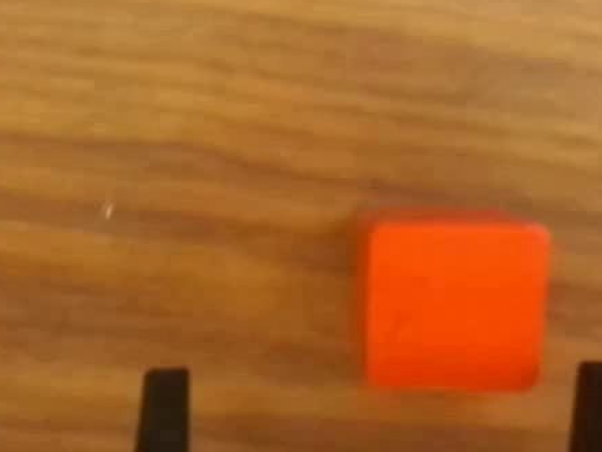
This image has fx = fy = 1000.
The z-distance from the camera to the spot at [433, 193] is 20 cm.
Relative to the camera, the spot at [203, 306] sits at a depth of 20 cm.
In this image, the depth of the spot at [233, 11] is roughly 20 cm.
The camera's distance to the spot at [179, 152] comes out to 20 cm.
